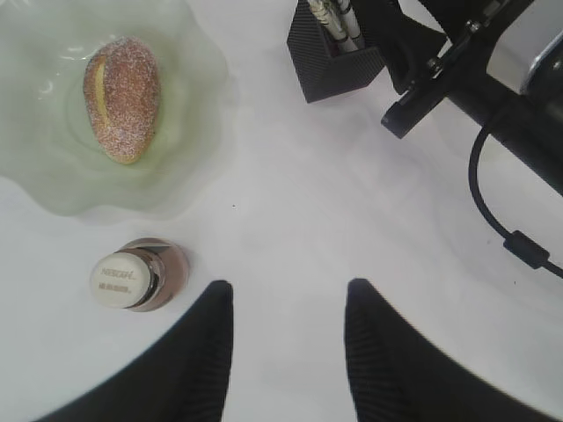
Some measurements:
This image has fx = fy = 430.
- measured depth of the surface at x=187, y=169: 0.425 m
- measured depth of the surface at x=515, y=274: 0.461 m
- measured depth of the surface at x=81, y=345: 0.398 m
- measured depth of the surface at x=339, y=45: 0.372 m
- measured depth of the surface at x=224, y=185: 0.435 m
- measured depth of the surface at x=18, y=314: 0.395 m
